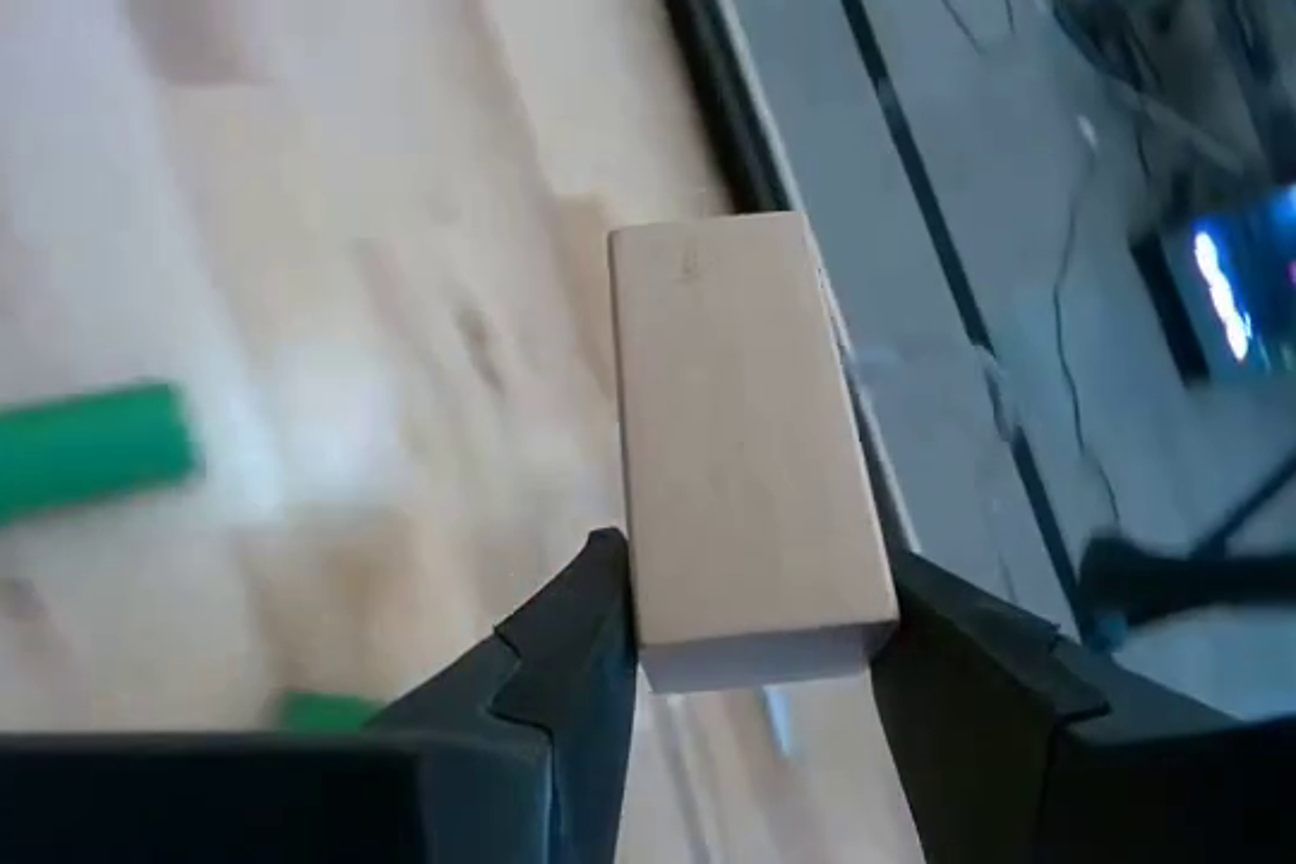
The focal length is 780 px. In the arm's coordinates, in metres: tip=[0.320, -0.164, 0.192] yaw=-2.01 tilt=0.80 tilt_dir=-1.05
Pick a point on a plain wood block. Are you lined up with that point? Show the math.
Plain wood block: at (745, 433)
Spot straight below the gripper: (420, 617)
Offset right in the image ≈ -0.011 m, ignoring height (the point only appears right of the landing spot because of the viewpoint)
Offset up in the image ≈ 0.015 m
Image right, in the arm's axes = (cos(yaw), sin(yaw)) = (cos(-2.01), sin(-2.01)) = (-0.425, -0.905)
Image up, in the arm's axes = (-sin(yaw), cos(yaw)) = (0.905, -0.425)
Move = offset right * image right + offset up * image up = -0.011 * (-0.425, -0.905) + 0.015 * (0.905, -0.425) = (0.018, 0.004) m
Target = tip + move = (0.320, -0.164) + (0.018, 0.004) = (0.338, -0.160) m
Distance to move = sqrt(0.018^2 + 0.004^2) = 0.018 m
Lined up (within 0.02 m)? 0.018 < 0.02, so yes
